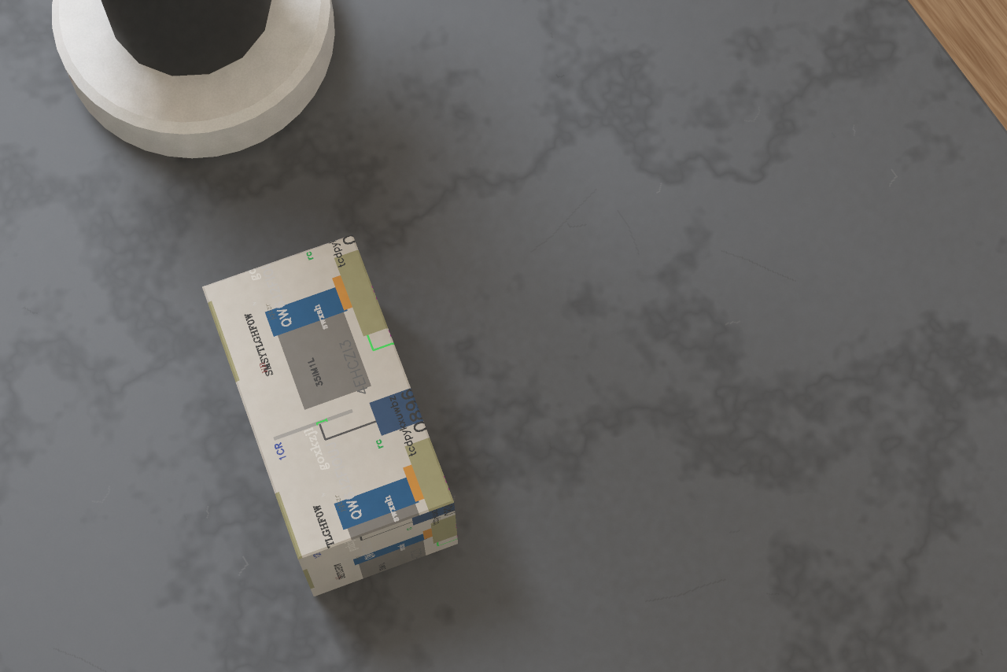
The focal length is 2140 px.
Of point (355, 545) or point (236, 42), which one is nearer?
point (355, 545)

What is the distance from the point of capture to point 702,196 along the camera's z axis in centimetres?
97.6

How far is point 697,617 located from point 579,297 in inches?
6.03

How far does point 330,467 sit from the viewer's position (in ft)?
2.817

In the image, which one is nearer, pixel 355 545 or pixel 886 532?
pixel 355 545

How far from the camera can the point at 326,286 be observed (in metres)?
0.883

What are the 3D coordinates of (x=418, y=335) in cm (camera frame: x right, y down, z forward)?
(-3.8, 0.0, 95.5)

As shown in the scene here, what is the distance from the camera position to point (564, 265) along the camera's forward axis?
96.6 cm

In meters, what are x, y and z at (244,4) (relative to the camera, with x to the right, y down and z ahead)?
(-0.112, -0.143, 0.926)

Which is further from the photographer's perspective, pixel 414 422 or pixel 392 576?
pixel 392 576

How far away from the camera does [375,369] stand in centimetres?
87.2

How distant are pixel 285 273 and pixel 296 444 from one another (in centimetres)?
7.4

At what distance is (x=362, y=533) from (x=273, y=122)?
0.218 metres

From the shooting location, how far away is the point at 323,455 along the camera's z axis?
860mm

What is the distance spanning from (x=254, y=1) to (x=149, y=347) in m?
0.160

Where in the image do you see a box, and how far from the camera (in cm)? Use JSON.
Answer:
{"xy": [333, 415], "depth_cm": 86.6}

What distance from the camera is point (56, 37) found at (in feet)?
3.170

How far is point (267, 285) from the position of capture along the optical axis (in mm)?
883
